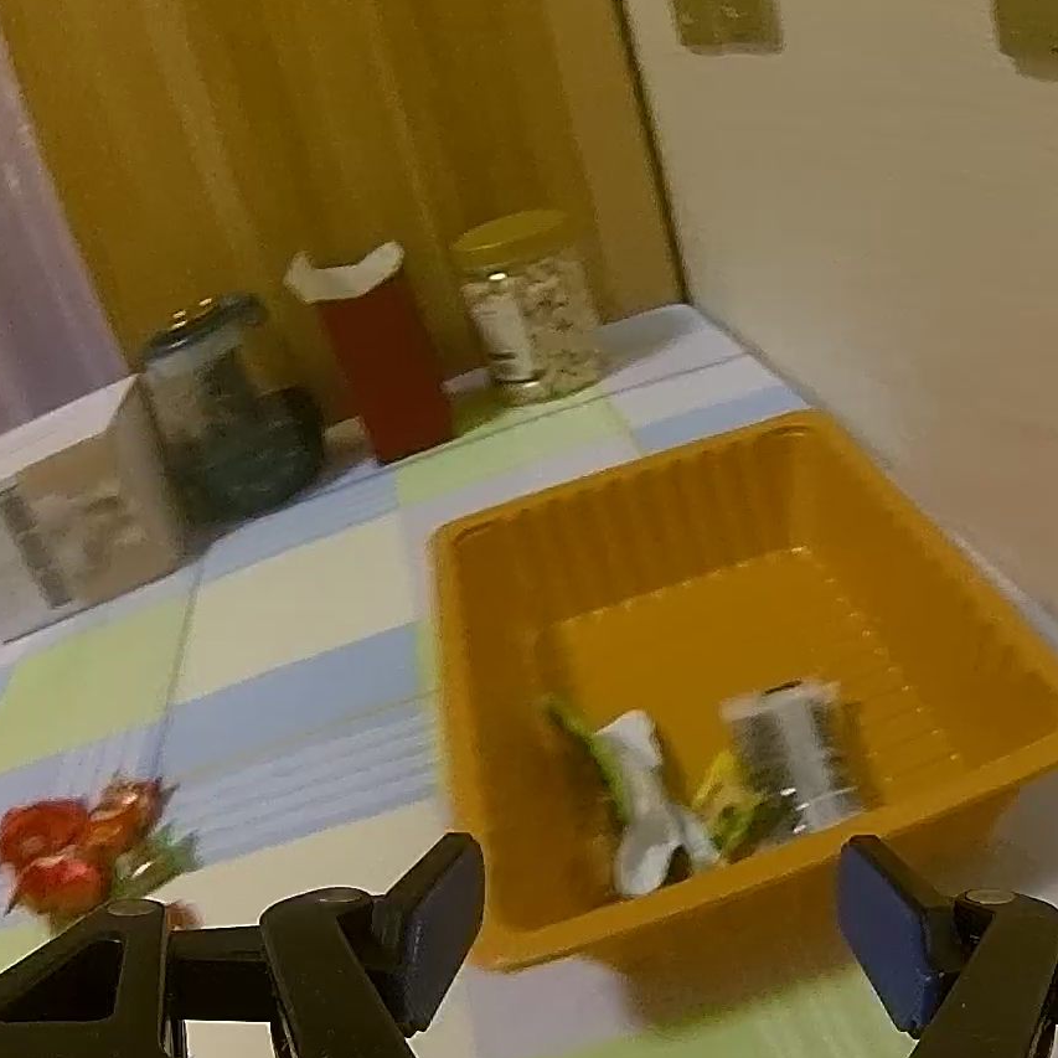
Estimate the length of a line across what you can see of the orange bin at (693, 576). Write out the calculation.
Real span ≈ 21.6 cm
Edge pixels: (447, 766), (998, 591)
Apparent span = √((998 - 447)² + (766 - 591)²) = 578 px
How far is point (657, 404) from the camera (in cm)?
68.2
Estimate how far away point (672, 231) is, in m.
0.805
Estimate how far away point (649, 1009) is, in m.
0.309
